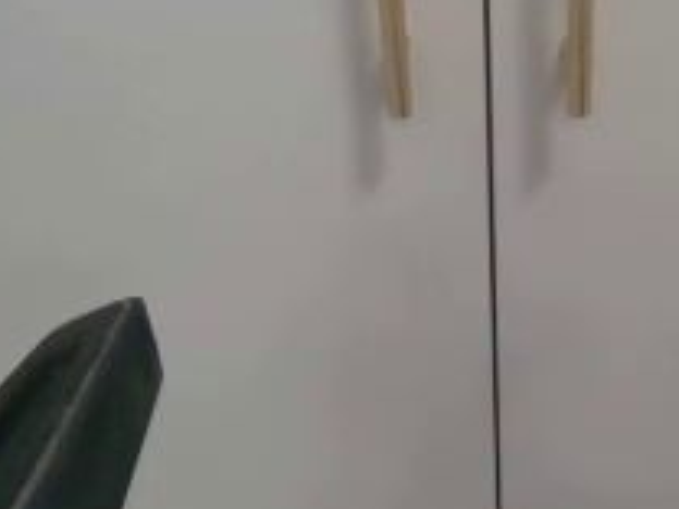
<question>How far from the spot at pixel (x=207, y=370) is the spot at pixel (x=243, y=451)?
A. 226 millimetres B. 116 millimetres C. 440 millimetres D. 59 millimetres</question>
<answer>D</answer>
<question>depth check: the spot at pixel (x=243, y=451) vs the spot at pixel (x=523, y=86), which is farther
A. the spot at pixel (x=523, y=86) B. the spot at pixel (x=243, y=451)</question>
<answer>B</answer>
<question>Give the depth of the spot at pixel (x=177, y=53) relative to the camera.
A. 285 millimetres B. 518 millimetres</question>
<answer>B</answer>
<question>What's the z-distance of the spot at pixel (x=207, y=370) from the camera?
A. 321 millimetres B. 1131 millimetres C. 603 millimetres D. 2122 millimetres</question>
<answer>C</answer>
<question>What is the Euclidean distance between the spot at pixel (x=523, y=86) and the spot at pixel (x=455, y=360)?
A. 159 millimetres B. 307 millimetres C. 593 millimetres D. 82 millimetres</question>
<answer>A</answer>
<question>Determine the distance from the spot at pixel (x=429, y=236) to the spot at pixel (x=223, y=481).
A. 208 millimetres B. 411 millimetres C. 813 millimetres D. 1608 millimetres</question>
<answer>A</answer>
